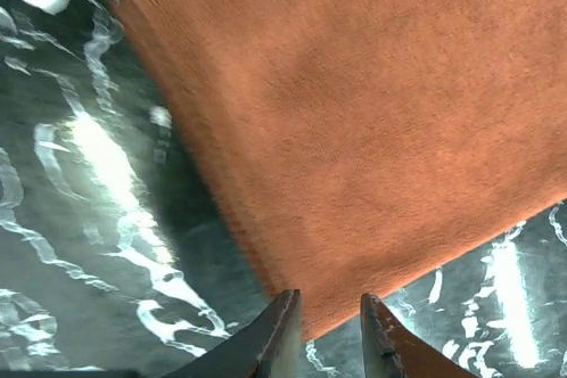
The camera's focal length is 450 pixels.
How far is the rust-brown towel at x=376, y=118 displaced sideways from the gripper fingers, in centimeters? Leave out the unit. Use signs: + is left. -1.7
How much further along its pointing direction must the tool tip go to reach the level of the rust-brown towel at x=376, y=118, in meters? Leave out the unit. 0.069
